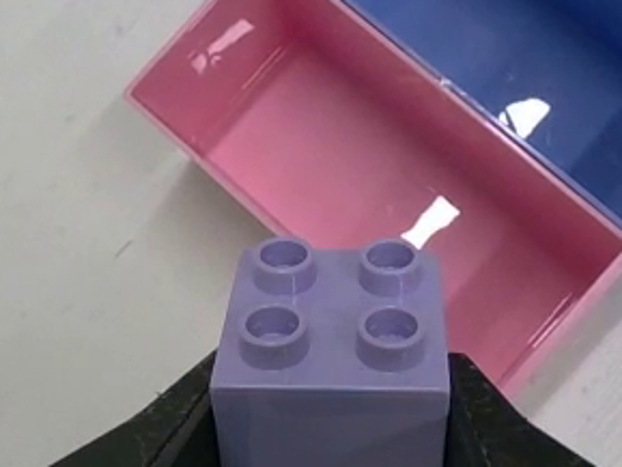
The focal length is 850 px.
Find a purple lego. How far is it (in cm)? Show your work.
Location: (334, 362)
Opposite edges: (211, 399), (448, 399)
Apparent size = 448 - 211 = 237 px
Physical size ≈ 3.2 cm
Depth = focal length · physical size / apparent size = 850 · 3.2 / 237 = 11.5 cm
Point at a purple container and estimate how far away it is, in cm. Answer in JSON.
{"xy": [536, 29], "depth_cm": 34.5}
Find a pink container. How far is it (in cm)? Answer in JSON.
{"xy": [386, 190], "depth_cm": 34.3}
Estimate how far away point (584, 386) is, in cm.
32.7
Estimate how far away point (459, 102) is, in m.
0.275
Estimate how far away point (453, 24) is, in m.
0.350
